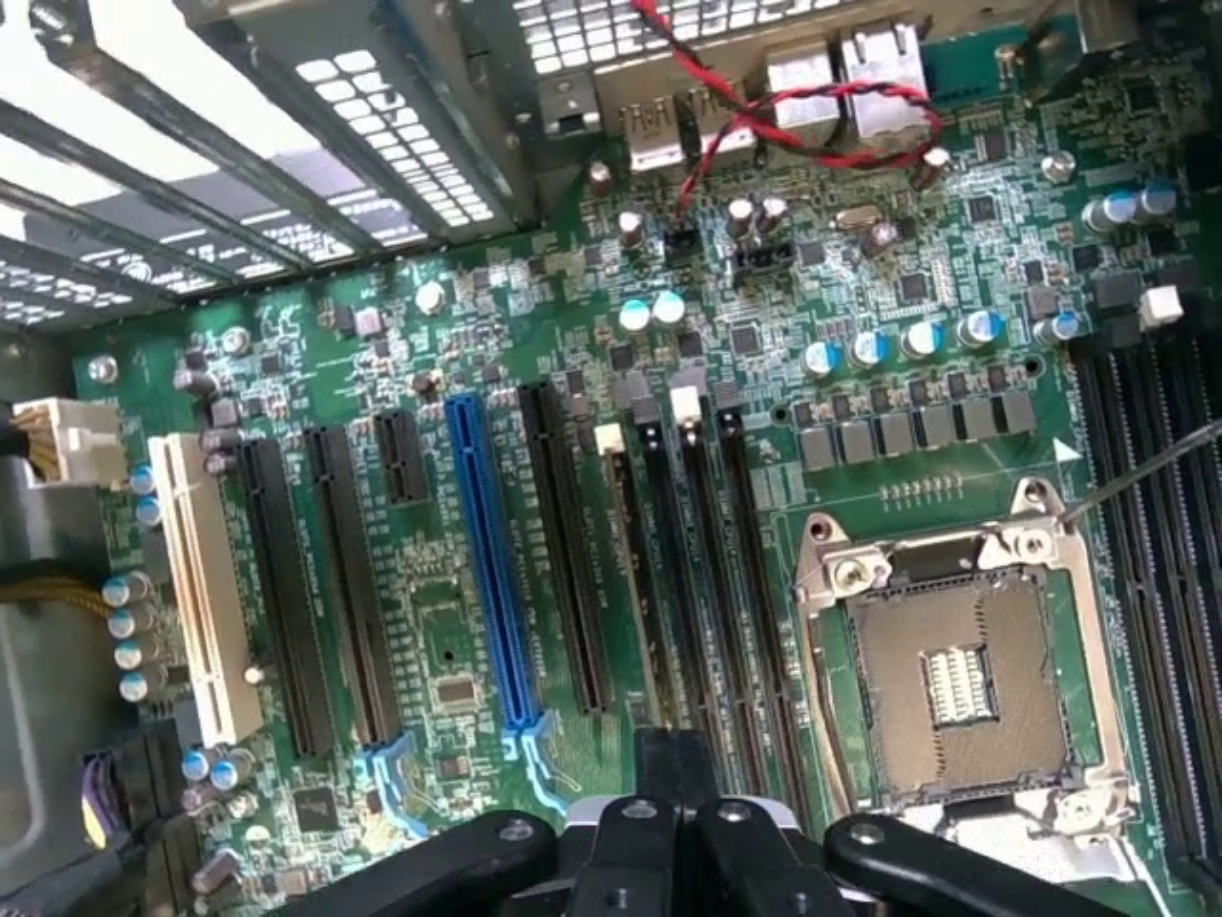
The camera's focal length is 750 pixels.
What width must the gripper clear to close on the empty CPU socket?
Answer:
approximately 0.048m
Guess how far the empty CPU socket is from the lens.
Answer:
approximately 0.199m
